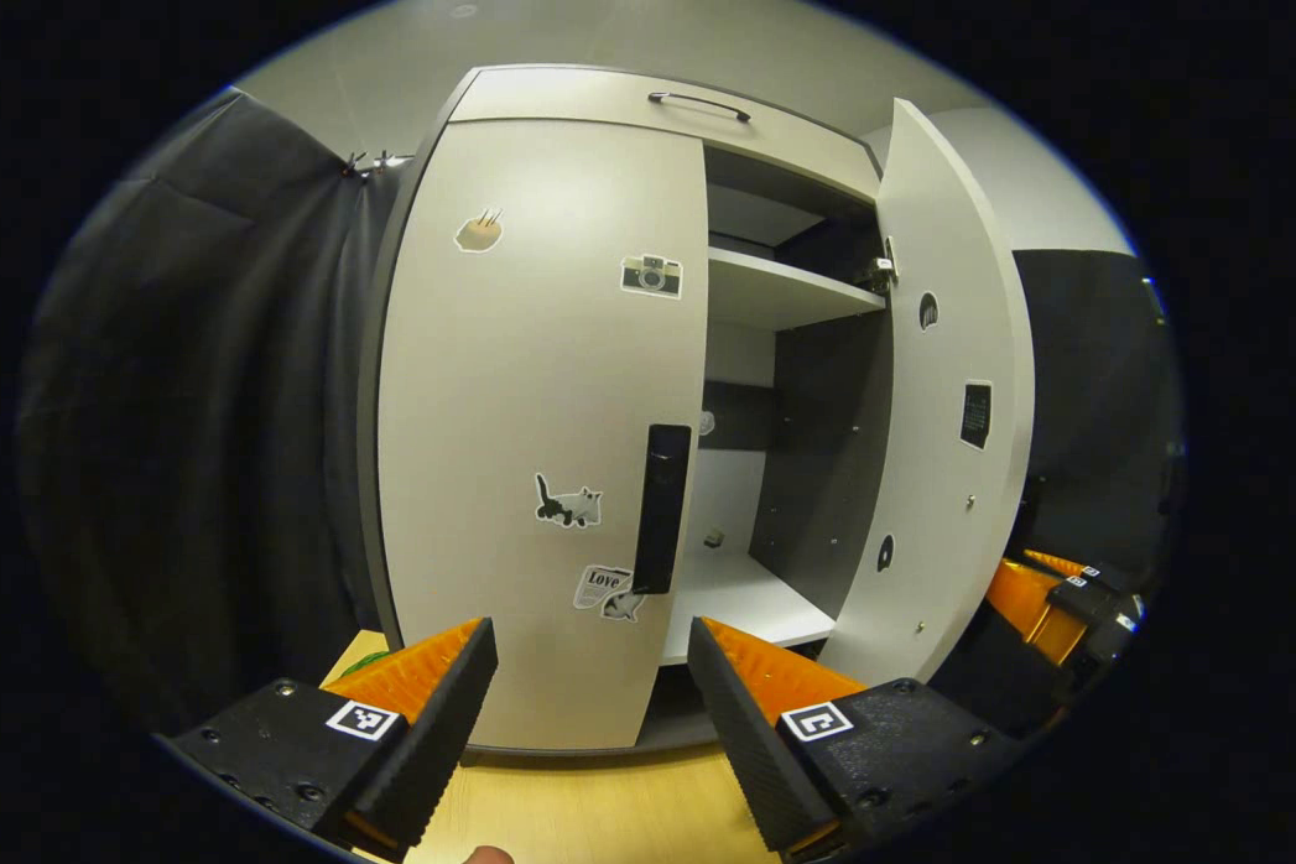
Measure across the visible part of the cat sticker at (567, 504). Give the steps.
Real size ≈ 4.9 cm
Edge pixels: (538, 496), (599, 513)
Apparent size = √((599 − 538)² + (513 − 496)²) = 63 px
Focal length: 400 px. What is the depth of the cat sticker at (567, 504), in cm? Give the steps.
Distance from the camera = focal length × real size ÷ apparent size = 400 × 4.9 ÷ 63 = 31.1 cm
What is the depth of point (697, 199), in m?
0.268
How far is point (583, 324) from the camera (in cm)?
27.7
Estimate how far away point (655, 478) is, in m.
0.272
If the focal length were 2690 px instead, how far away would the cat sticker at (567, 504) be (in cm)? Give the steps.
Distance from the camera = focal length × real size ÷ apparent size = 2690 × 4.9 ÷ 63 = 209.2 cm
